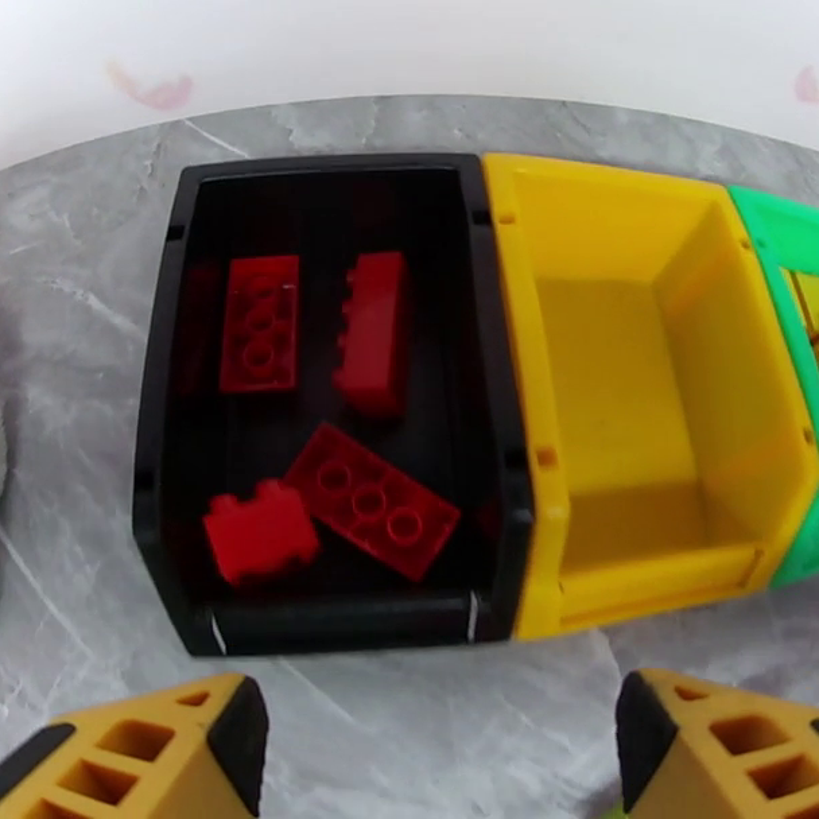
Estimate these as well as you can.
**Does the yellow bin near (675, 458) lie within pixel columns width / 2 to width?**
yes

**If the yellow bin near (675, 458) swapped spots with whatever lies at the centre of the frame, would the yellow bin near (675, 458) head right or left?**
left

